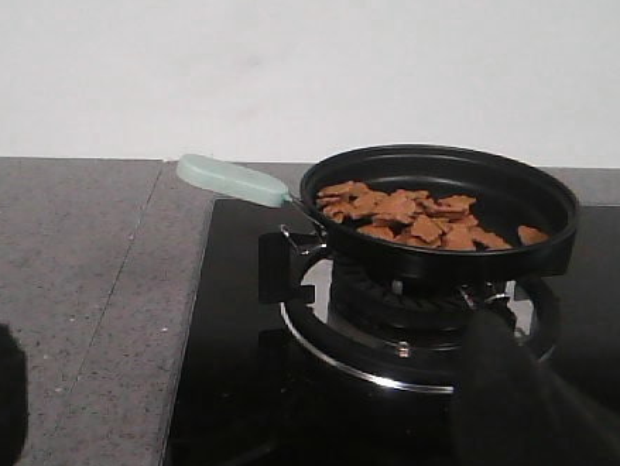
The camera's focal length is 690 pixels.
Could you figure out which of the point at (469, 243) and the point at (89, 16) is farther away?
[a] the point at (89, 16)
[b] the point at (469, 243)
a
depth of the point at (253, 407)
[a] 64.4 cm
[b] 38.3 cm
b
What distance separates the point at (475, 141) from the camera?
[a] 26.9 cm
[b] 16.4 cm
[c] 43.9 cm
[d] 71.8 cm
d
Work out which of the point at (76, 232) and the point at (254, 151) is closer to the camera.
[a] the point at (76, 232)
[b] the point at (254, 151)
a
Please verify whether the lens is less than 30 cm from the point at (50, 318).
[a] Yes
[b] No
b
